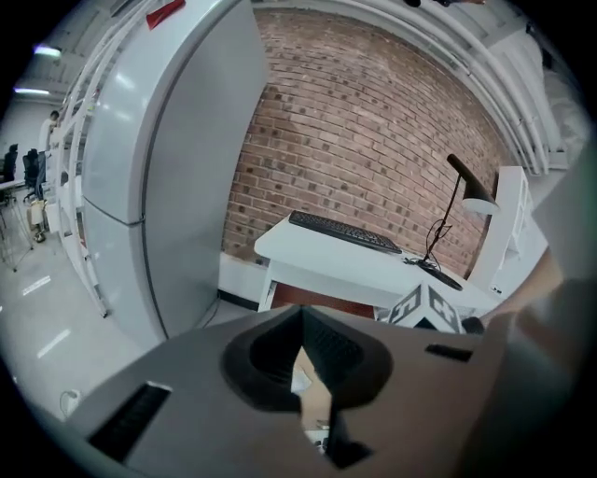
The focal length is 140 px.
So how far away from us is the spot at pixel x=349, y=146 in this picture? No need to be exact.
67 cm

Depth to the bare brick wall at x=374, y=130, please. No need to be exact.
63 cm

Is the spot at pixel x=180, y=170 at a shallower depth than the spot at pixel x=336, y=180? (Y/N)
Y

